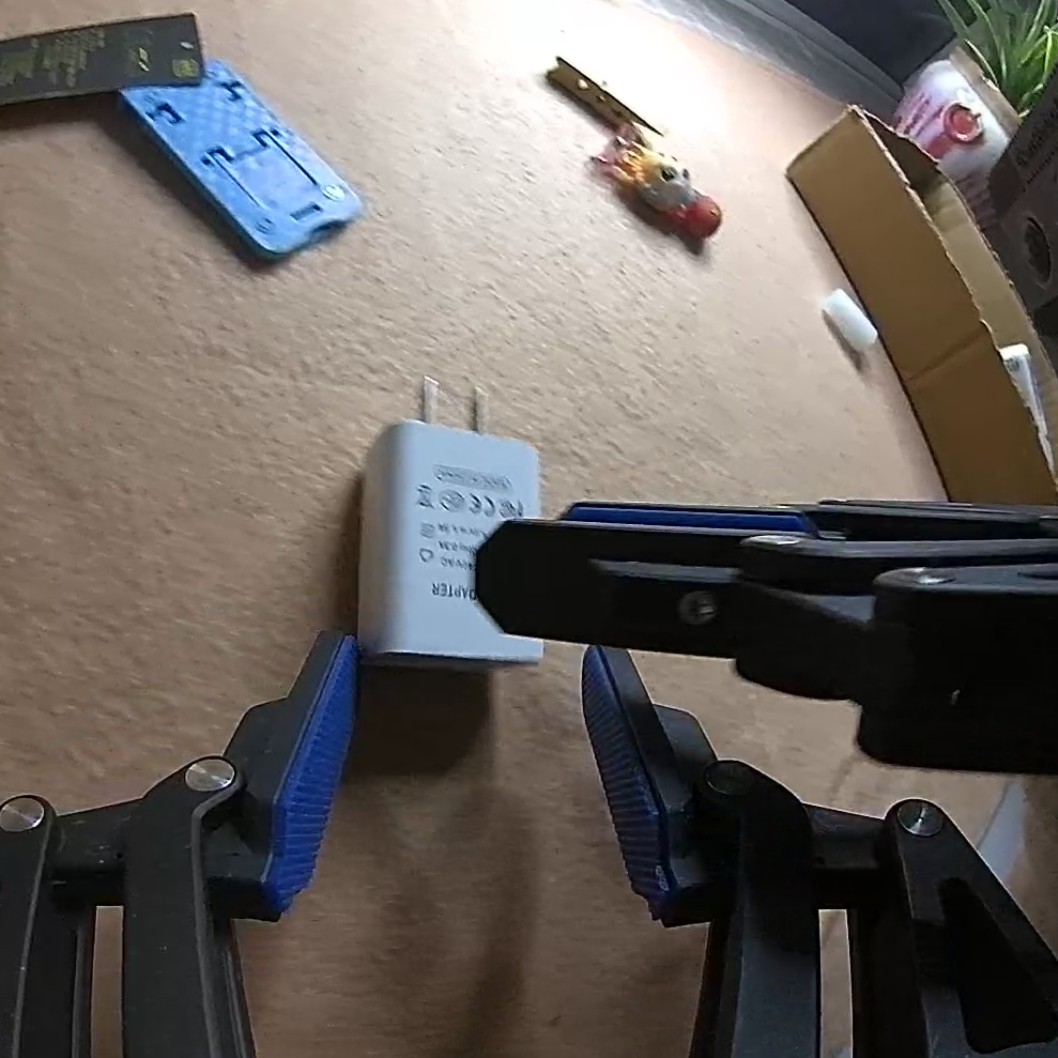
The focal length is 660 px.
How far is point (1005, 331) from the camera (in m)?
0.355
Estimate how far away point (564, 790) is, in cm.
13.9
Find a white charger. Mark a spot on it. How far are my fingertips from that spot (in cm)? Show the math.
Where the fingertips would meet: at (470, 646), depth: about 13.1 cm
White charger: at (437, 487), depth: about 12.7 cm
Ahead = object depth - fingertip depth = 12.7 - 13.1 = -0.4 cm
Right of the fingertips: about -0.7 cm
Down from the fingertips: about -3.2 cm
Total distance = sqrt(ahead^2 + right^2 + down^2) = sqrt((-0.4)^2 + (-0.7)^2 + (-3.2)^2) = 3.3 cm
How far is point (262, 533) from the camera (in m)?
0.132
